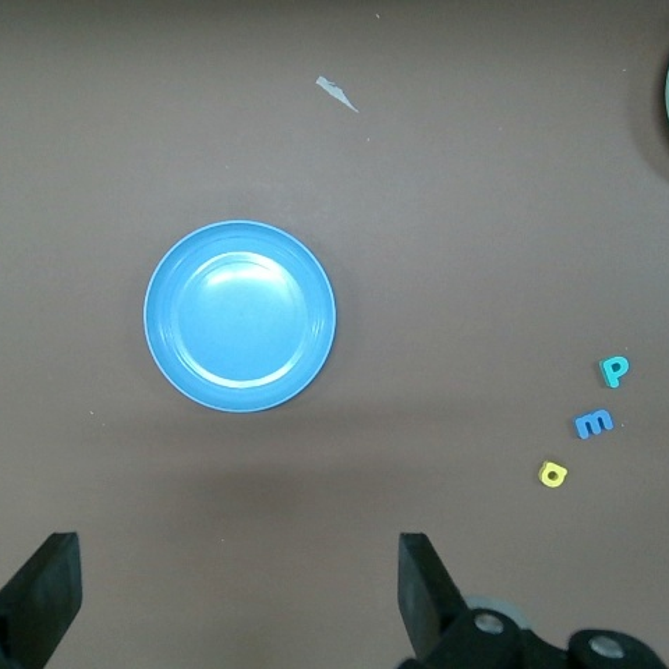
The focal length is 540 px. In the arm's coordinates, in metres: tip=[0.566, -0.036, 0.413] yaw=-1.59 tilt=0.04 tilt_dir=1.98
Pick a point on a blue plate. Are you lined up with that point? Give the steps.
Blue plate: pixel (240, 315)
Spot straight below the gripper: (281, 357)
Error right in the picture ~ -0.043 m
Error up in the picture ~ 0.045 m
Picture right, in the arm's axes = (cos(yaw), sin(yaw)) = (cos(-1.59), sin(-1.59)) = (-0.019, -1.000)
Picture up, in the arm's axes = (-sin(yaw), cos(yaw)) = (1.000, -0.019)
Move = error right * picture right + error up * picture up = -0.043 * (-0.019, -1.000) + 0.045 * (1.000, -0.019) = (0.046, 0.042) m
Target = tip + move = (0.566, -0.036) + (0.046, 0.042) = (0.612, 0.006) m
Length of the move = sqrt(0.046**2 + 0.042**2) = 0.062 m
Lined up (within 0.02 m)? 0.062 >= 0.02, so no
